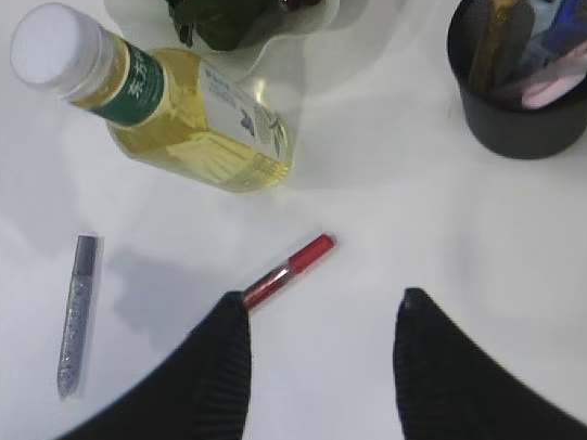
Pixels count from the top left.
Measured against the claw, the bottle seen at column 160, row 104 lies left.
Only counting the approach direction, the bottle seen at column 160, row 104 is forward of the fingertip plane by 172 mm.
